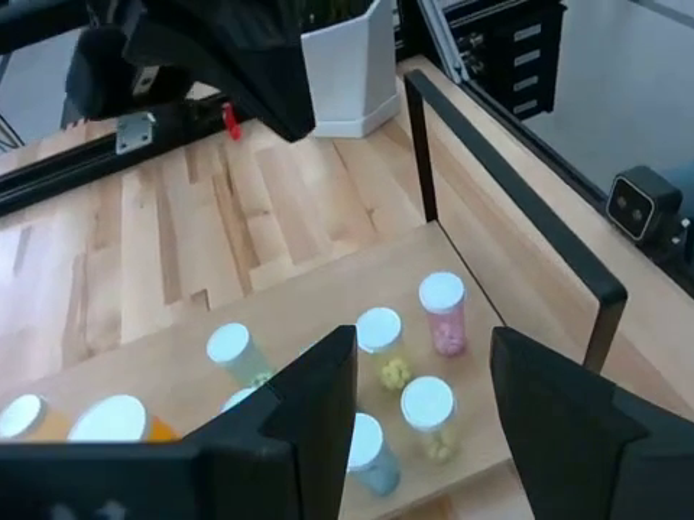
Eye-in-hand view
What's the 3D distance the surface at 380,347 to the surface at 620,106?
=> About 1891 mm, straight-line.
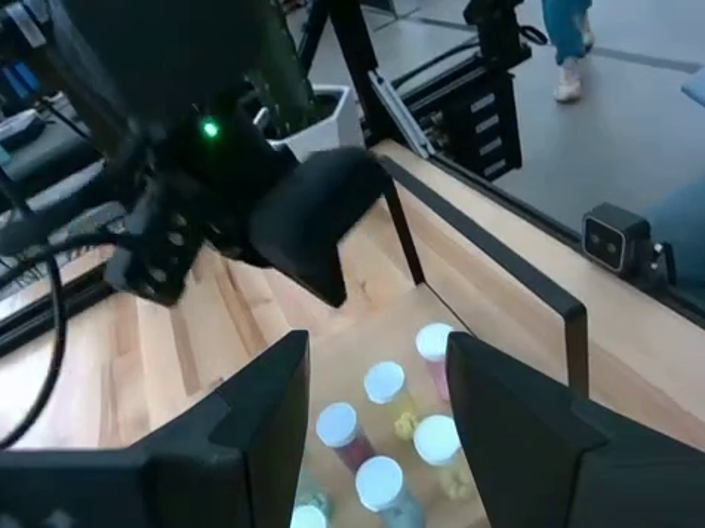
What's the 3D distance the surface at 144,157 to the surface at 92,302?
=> About 576 mm, straight-line.
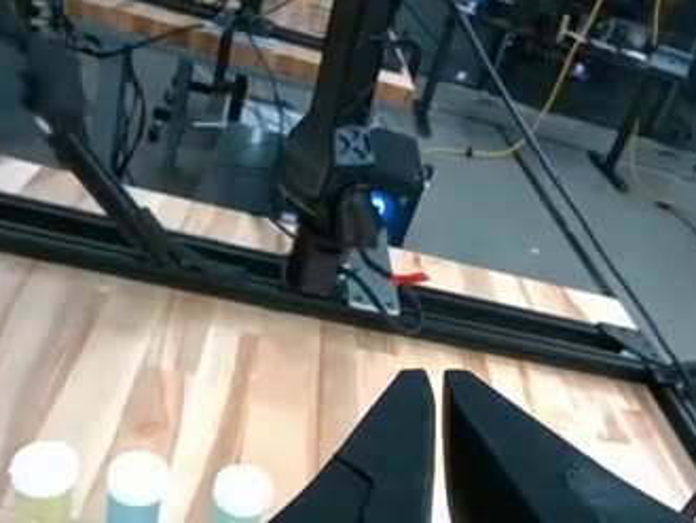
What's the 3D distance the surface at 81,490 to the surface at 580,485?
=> About 415 mm, straight-line.
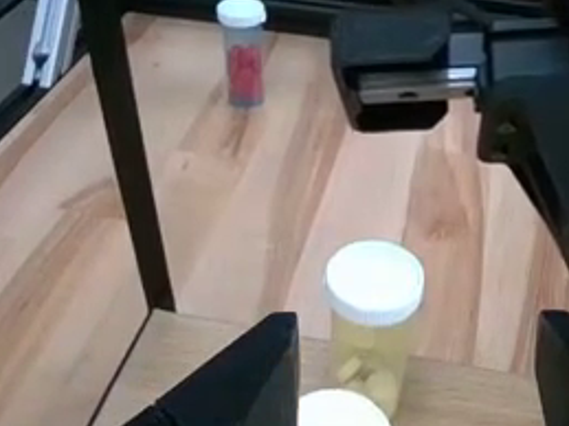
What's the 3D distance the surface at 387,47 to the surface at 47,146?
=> About 278 mm, straight-line.
